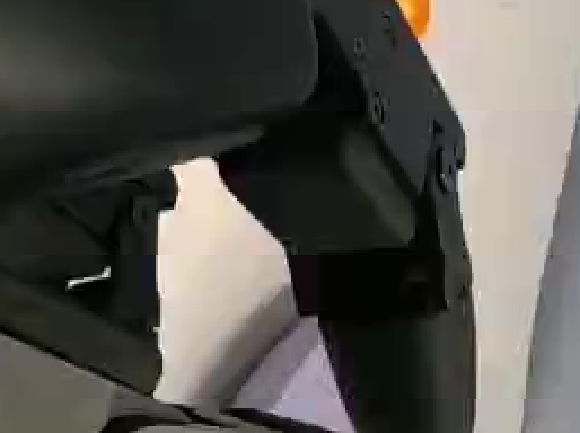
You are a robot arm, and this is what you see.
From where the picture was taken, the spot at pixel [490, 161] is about 17.4 inches away.
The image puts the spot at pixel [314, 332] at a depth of 11.2 inches.
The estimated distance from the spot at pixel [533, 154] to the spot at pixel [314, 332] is 10.1 inches.
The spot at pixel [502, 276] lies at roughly 19.9 inches from the camera.
